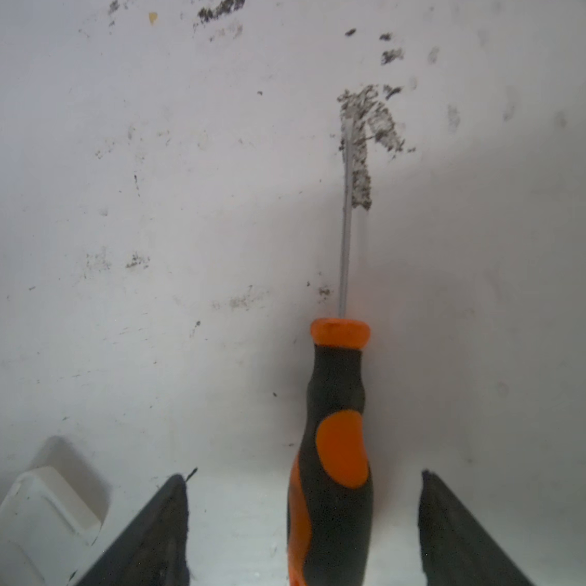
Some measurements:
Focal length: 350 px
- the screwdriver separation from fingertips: 1cm
